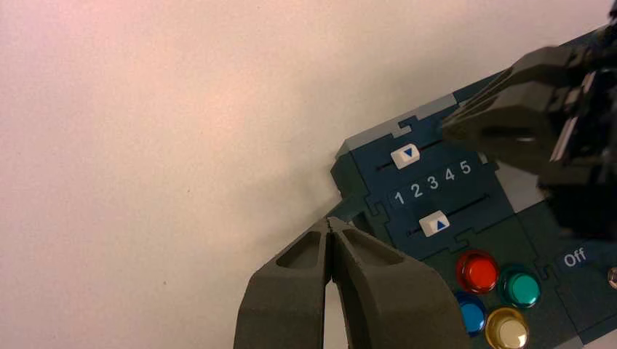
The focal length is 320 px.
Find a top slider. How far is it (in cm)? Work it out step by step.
Position in the image: (406, 154)
Opposite edges: (394, 161), (418, 149)
Size in the image = √((418 − 394)² + (161 − 149)²) = 27 px
Physical size ≈ 1.9 cm
Depth = focal length × physical size ÷ size in the image = 320 × 1.9 ÷ 27 = 22.5 cm
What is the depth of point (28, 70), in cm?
33.4
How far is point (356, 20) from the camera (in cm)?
35.6
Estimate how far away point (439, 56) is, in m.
0.35
